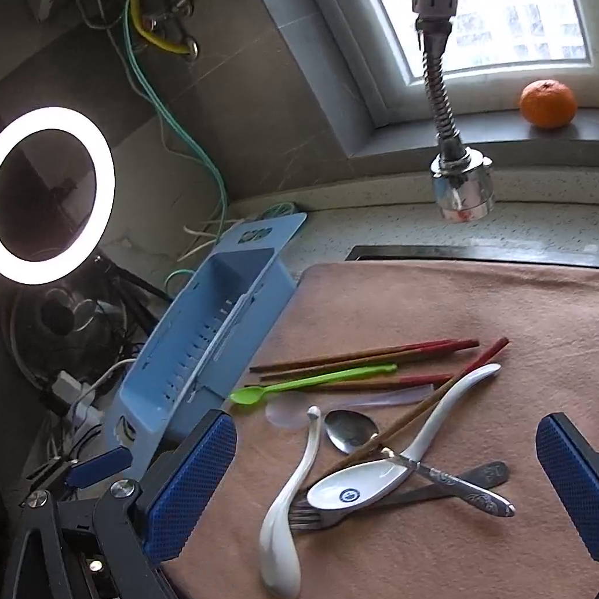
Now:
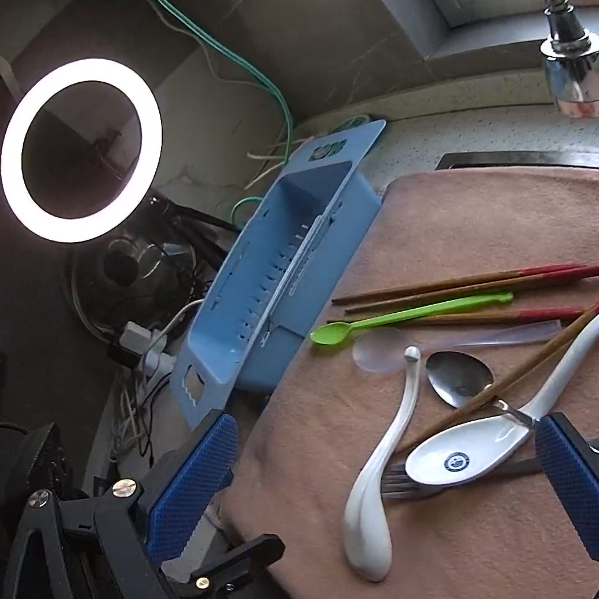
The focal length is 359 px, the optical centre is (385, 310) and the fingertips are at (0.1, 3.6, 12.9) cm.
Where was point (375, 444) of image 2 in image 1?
[283, 485]
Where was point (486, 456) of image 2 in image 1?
[373, 490]
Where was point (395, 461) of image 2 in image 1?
[299, 499]
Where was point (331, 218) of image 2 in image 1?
[253, 296]
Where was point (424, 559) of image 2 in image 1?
[329, 580]
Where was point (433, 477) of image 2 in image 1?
[331, 505]
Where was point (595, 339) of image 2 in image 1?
[460, 397]
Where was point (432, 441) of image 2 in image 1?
[329, 479]
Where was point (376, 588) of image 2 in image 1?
out of view
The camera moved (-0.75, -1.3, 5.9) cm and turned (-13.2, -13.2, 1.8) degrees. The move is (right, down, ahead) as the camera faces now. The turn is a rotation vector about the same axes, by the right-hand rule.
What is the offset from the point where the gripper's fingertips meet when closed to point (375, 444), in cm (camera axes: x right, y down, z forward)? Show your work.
Same point in image 1: (283, 485)
Lens distortion: too large to triangulate
Depth by eye ≈ 24.0 cm
Right of the camera ≈ -0.7 cm
Down from the camera ≈ 9.5 cm
Offset = (right, down, depth) - fingertips = (-0.7, 9.5, 24.0) - (0.1, 3.6, 12.9) = (-0.8, 5.9, 11.1) cm
Would closing now pinch that exact spot? no
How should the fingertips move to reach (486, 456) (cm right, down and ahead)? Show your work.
Same point in image 1: (373, 490)
Lens distortion: too large to triangulate
Depth by eye ≈ 18.4 cm
Right of the camera ≈ 5.7 cm
Down from the camera ≈ 8.3 cm
Offset = (right, down, depth) - fingertips = (5.7, 8.3, 18.4) - (0.1, 3.6, 12.9) = (5.6, 4.7, 5.5) cm
Would closing now pinch that exact spot? no
